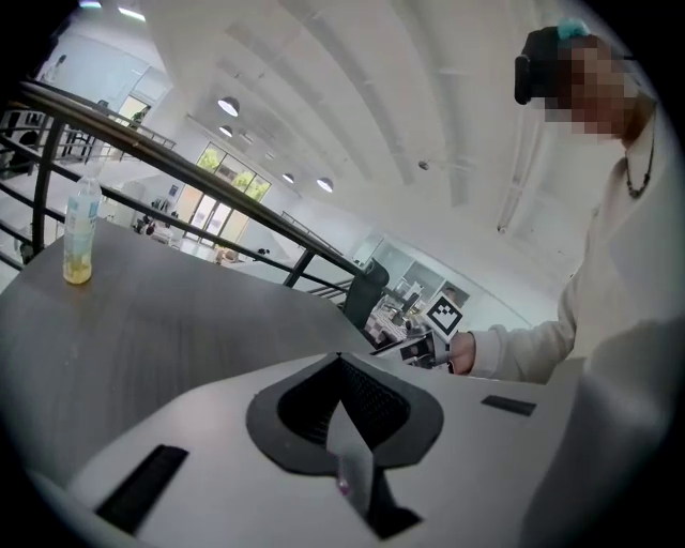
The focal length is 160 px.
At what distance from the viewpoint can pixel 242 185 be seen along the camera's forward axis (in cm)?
588.2

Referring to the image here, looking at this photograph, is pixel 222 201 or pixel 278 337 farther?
pixel 222 201

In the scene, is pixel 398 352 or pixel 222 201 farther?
pixel 222 201

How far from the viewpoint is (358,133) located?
3276mm

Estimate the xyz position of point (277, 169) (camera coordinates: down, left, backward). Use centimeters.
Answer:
(-463.2, 282.8, -632.4)

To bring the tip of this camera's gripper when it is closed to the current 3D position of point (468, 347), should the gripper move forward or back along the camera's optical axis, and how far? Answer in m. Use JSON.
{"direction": "forward", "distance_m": 0.112}

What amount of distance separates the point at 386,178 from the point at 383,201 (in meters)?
0.73

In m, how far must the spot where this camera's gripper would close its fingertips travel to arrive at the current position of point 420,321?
0.21

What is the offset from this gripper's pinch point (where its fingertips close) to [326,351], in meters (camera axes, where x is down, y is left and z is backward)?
(0.228, 0.054, -0.417)

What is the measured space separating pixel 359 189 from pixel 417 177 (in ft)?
7.14

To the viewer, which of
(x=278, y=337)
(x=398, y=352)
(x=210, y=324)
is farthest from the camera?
(x=278, y=337)

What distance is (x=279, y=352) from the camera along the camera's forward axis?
1.269 feet

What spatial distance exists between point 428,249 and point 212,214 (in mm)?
7794

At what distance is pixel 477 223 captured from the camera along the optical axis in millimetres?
2888

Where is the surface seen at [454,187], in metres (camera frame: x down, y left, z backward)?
(-1.764, -2.404, -2.742)

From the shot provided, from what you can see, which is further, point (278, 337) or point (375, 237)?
point (375, 237)

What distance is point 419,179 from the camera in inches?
137.74

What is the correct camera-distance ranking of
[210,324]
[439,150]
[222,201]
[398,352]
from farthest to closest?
[439,150]
[222,201]
[210,324]
[398,352]

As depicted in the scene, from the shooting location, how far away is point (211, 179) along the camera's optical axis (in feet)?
1.54

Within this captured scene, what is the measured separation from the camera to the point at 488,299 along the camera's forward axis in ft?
8.11

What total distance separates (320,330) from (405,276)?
4845 millimetres

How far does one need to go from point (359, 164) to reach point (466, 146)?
3.10 meters

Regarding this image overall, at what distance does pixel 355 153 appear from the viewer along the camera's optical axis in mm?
4025

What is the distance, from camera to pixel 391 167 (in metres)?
3.76

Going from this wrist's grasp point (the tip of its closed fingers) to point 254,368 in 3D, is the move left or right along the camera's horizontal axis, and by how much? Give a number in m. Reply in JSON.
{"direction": "left", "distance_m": 0.194}

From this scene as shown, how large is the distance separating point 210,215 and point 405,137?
7248 millimetres

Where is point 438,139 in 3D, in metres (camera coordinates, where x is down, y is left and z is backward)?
(-2.360, -1.753, -2.122)
